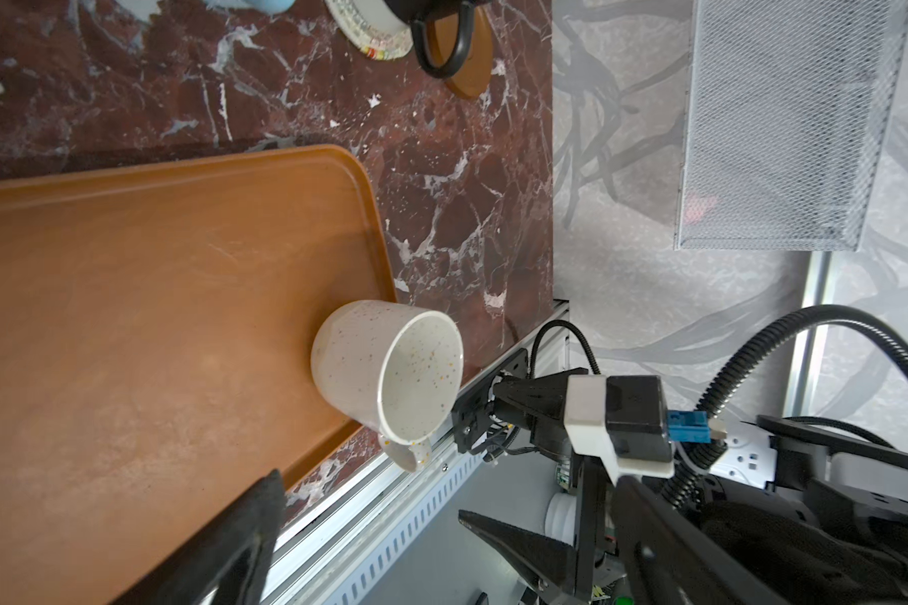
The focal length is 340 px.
With respect to the gripper, is the orange-brown tray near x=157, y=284 located on the left or on the right?
a: left
b: right
=> a
With respect to the gripper, is the white speckled cup near x=385, y=356 located on the left or on the right?
a: right
b: left
=> b
How far in front of the end effector tip, along its axis, is the orange-brown tray?
a: 0.030 m
b: 0.119 m
c: 0.060 m
d: 0.015 m
=> b
Along the approach direction, how far is the white speckled cup near x=385, y=356 past the fingertips?
a: 0.170 m
b: 0.112 m
=> b
